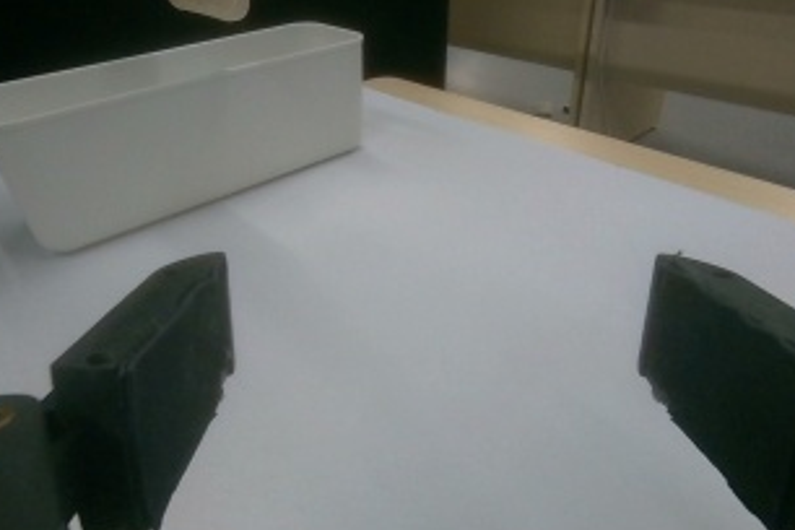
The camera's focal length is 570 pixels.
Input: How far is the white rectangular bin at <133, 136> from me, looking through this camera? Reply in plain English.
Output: Relative to the camera, the white rectangular bin at <133, 136> sits at a depth of 36.1 centimeters.
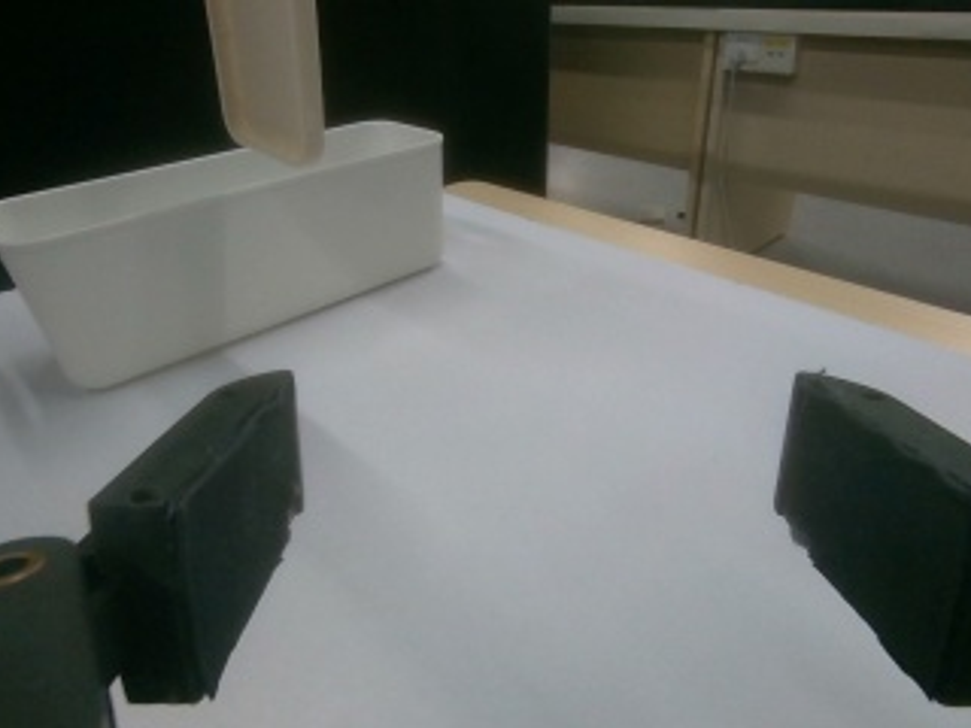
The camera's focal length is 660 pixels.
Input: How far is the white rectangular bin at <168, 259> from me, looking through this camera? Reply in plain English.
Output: Relative to the camera, the white rectangular bin at <168, 259> sits at a depth of 36.3 centimeters.
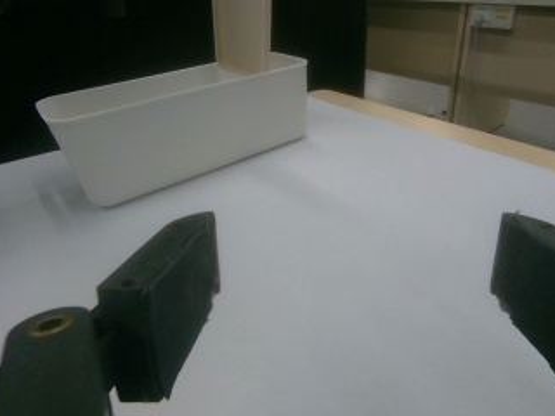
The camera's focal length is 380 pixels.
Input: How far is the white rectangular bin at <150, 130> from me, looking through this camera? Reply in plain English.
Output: Relative to the camera, the white rectangular bin at <150, 130> sits at a depth of 35.8 centimeters.
